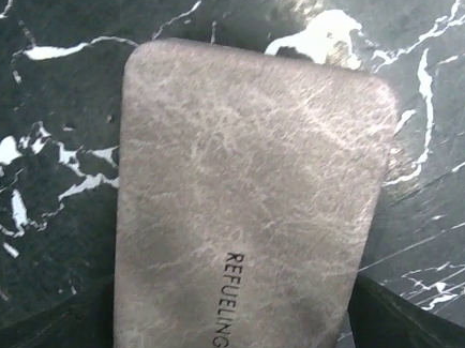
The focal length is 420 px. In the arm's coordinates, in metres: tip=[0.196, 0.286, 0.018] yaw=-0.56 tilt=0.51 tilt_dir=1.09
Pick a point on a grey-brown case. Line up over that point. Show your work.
Grey-brown case: at (240, 238)
Where the gripper would land: (236, 285)
Gap right in the image: about 0.003 m
Gap up in the image: about 0.030 m
Image right, in the arm's axes = (cos(yaw), sin(yaw)) = (cos(-0.56), sin(-0.56)) = (0.847, -0.531)
Image up, in the arm's axes = (-sin(yaw), cos(yaw)) = (0.531, 0.847)
Move = gap right * image right + gap up * image up = 0.003 * (0.847, -0.531) + 0.030 * (0.531, 0.847) = (0.018, 0.024) m
New position = tip + move = (0.196, 0.286) + (0.018, 0.024) = (0.214, 0.310) m
Distance to move = sqrt(0.018^2 + 0.024^2) = 0.030 m
Lined up before moving (within 0.02 m)? 0.030 >= 0.02, so no
